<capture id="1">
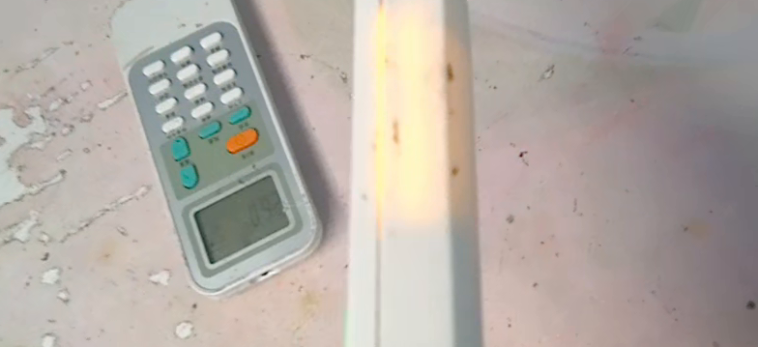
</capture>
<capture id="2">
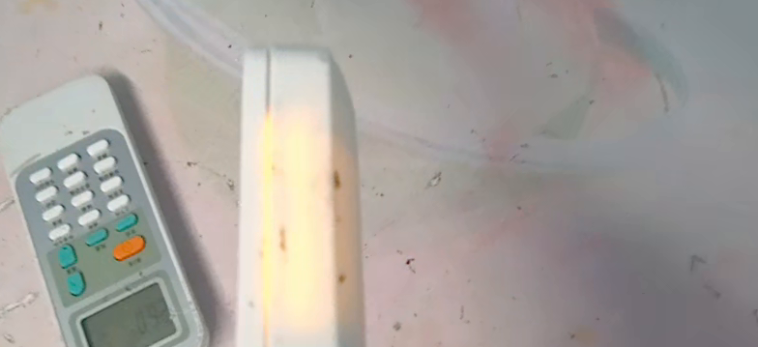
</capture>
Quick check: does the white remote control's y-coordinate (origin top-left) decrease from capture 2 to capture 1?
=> yes
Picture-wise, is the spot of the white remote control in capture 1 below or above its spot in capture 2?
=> above
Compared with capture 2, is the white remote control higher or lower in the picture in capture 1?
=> higher
